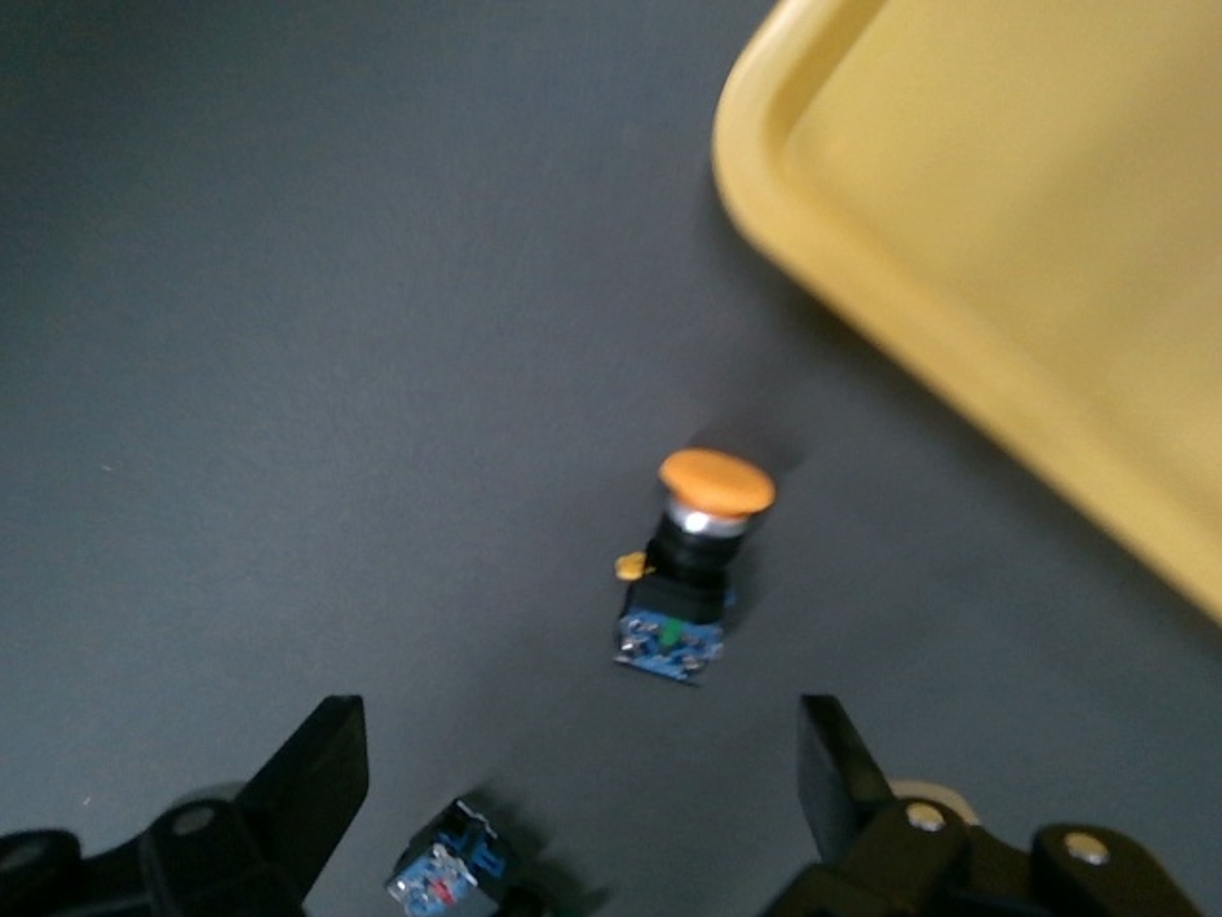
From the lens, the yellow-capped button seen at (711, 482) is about 0.248 meters away.
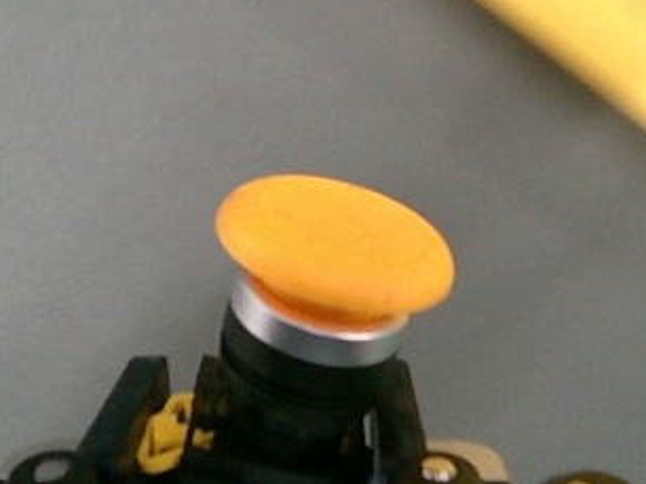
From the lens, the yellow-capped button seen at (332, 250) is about 0.130 meters away.
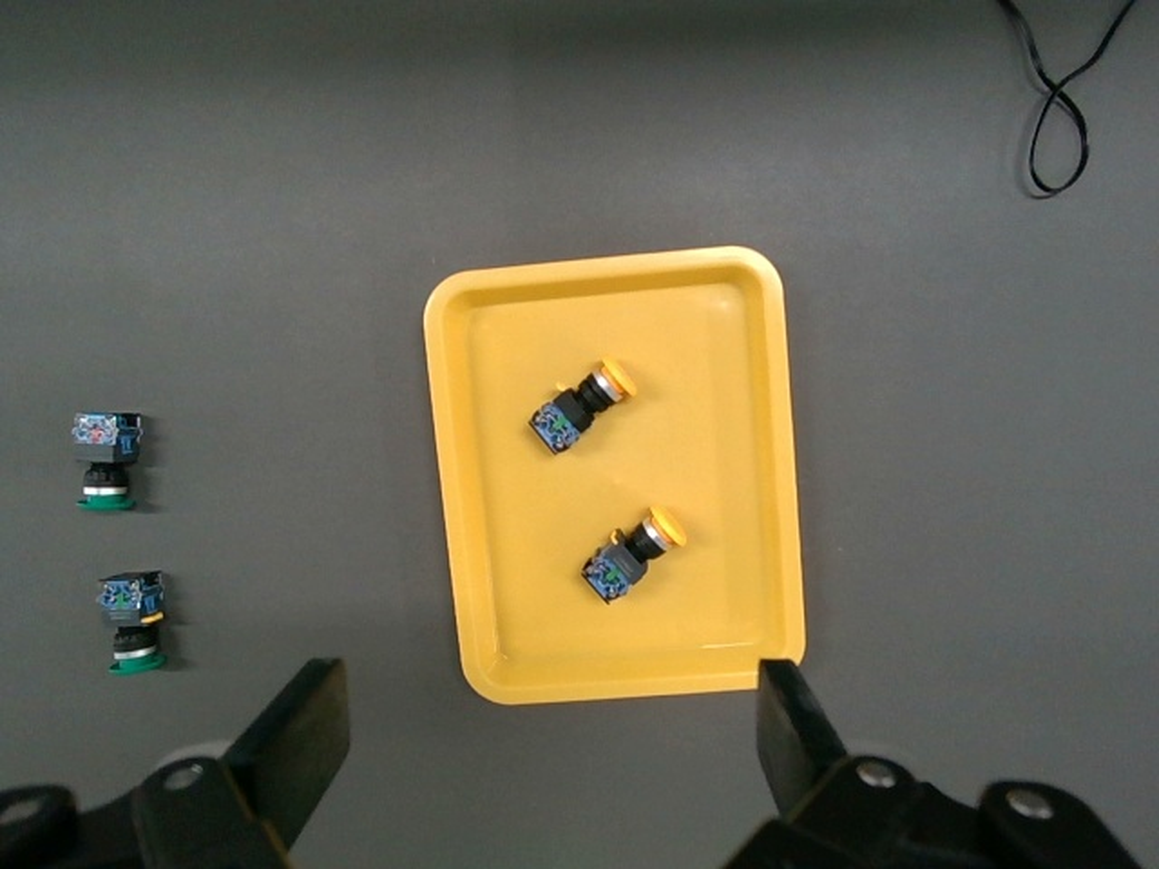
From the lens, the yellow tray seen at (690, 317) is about 0.538 meters away.
